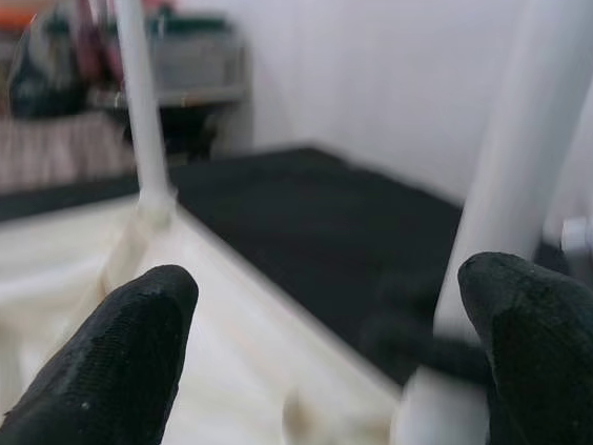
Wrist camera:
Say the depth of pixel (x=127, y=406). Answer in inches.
Somewhere near 2.5 inches.
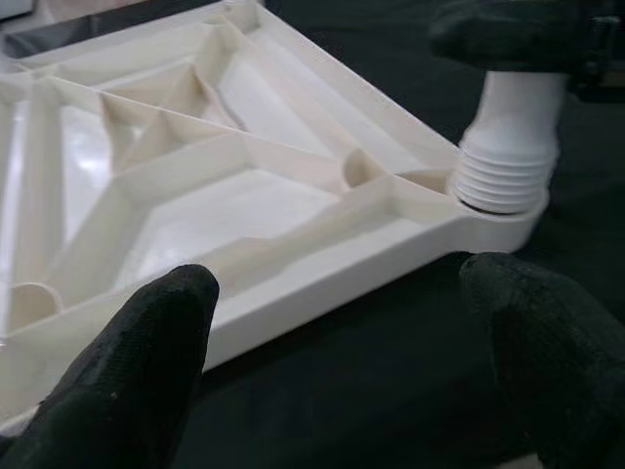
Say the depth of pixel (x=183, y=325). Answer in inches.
Somewhere near 3.1 inches.
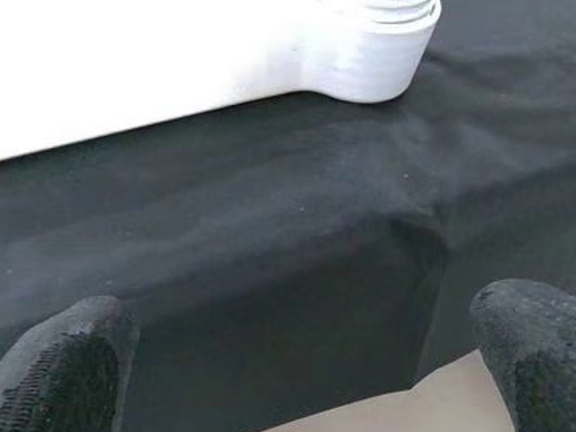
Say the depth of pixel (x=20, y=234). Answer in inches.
Somewhere near 7.4 inches.
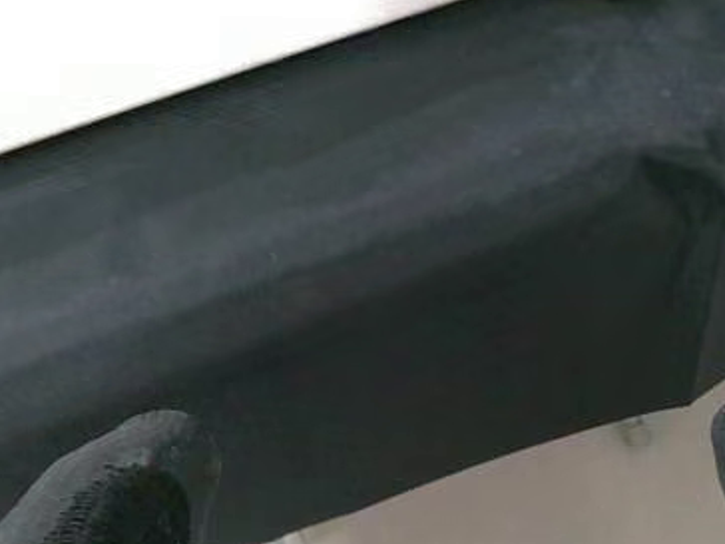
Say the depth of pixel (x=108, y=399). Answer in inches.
Somewhere near 7.7 inches.
